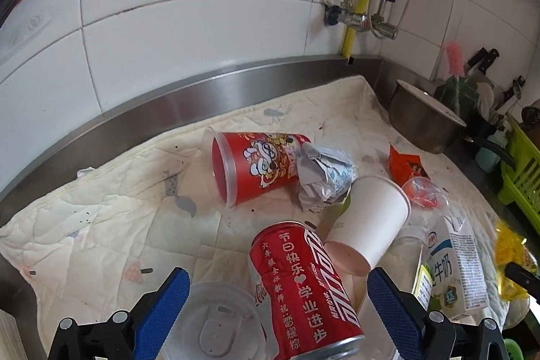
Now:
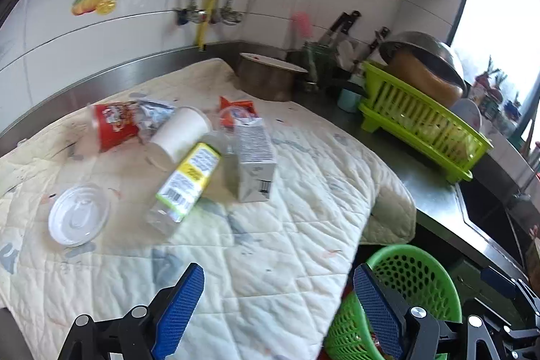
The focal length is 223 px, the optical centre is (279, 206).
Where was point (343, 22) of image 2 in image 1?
[482, 59]
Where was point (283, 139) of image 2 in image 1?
hidden
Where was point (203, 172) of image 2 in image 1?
hidden
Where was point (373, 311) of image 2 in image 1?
on the gripper
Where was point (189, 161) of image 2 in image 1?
hidden
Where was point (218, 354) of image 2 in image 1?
out of view
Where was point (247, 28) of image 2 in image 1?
[388, 44]
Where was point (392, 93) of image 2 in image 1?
[536, 173]
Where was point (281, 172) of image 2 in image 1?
hidden
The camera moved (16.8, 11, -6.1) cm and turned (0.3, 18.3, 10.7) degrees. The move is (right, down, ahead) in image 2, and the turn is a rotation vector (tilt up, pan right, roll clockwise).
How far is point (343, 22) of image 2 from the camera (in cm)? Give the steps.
Same point in image 1: (482, 59)
Lens distortion: too large to triangulate
Estimated depth ≈ 58.3 cm
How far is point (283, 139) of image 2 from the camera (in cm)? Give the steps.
Same point in image 1: hidden, so can't triangulate
Estimated depth ≈ 39.8 cm
